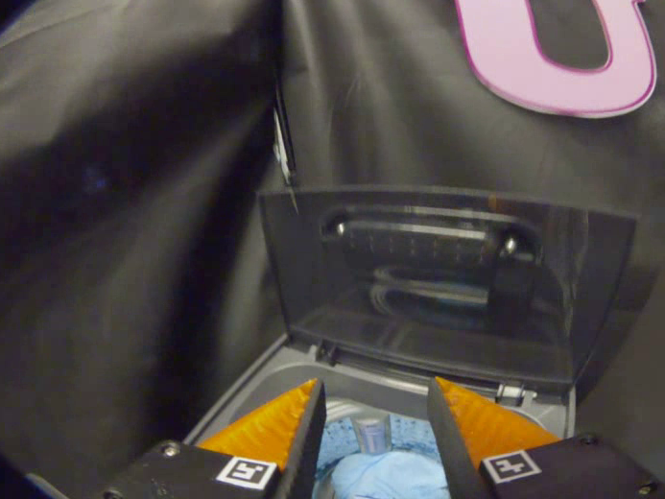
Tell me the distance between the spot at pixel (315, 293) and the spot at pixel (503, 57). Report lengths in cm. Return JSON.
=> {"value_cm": 40}
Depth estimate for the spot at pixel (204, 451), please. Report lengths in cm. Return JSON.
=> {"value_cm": 7}
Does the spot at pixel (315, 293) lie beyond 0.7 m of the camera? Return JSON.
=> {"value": false}
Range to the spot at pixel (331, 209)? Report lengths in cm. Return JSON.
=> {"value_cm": 26}
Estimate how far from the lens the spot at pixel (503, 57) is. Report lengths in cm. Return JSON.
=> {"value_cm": 28}
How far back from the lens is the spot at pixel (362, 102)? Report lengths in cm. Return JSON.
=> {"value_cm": 40}
